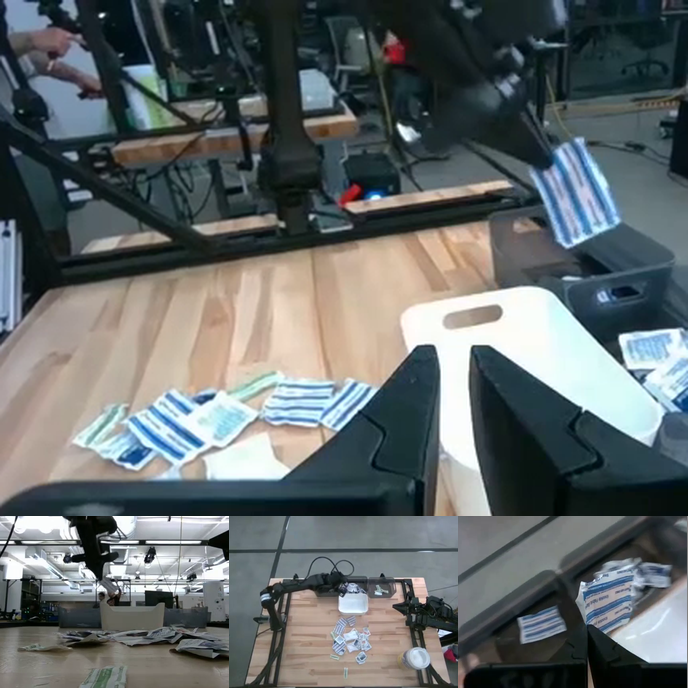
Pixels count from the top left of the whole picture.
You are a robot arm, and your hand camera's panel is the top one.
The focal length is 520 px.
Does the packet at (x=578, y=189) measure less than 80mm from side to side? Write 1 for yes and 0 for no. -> 1
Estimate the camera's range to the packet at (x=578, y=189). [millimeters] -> 411
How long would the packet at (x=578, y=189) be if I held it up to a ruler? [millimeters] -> 80
